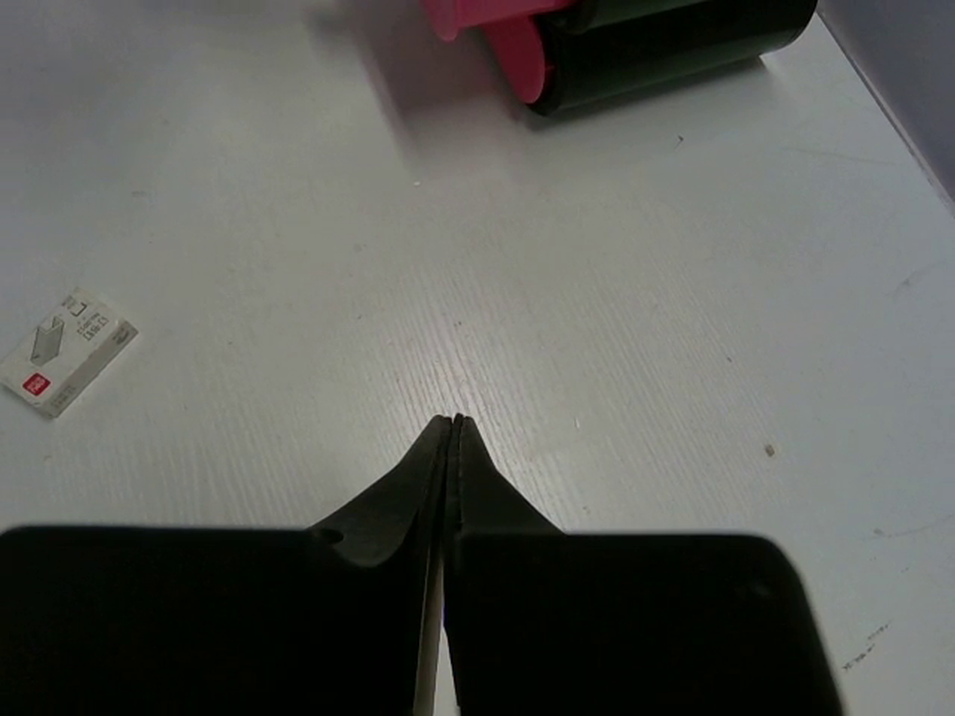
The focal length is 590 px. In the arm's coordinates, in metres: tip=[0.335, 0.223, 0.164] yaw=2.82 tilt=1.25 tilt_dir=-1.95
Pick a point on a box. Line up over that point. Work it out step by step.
Box: at (84, 334)
Going straight down, the gripper lands at: (414, 503)
Gap right in the image ≈ -0.160 m
Gap up in the image ≈ 0.072 m
Image right, in the arm's axes = (cos(yaw), sin(yaw)) = (cos(2.82), sin(2.82)) = (-0.949, 0.316)
Image up, in the arm's axes = (-sin(yaw), cos(yaw)) = (-0.316, -0.949)
Move = gap right * image right + gap up * image up = -0.160 * (-0.949, 0.316) + 0.072 * (-0.316, -0.949) = (0.129, -0.119) m
Goal = tip + move = (0.335, 0.223) + (0.129, -0.119) = (0.464, 0.104) m
Distance to move = sqrt(0.129^2 + (-0.119)^2) = 0.176 m
Lined up before the move (within 0.02 m)? 0.176 >= 0.02, so no
